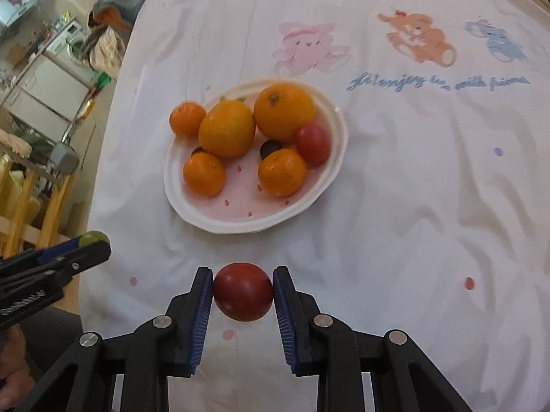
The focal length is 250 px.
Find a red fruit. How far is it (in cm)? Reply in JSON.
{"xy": [243, 292], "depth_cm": 11.0}
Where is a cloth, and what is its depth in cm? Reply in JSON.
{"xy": [415, 193], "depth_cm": 17.1}
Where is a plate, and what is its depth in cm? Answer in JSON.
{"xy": [253, 221], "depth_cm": 21.0}
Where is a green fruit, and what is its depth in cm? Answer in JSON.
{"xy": [92, 238], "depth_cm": 19.1}
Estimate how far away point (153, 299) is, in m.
0.235
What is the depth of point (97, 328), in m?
0.244
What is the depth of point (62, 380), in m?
0.044
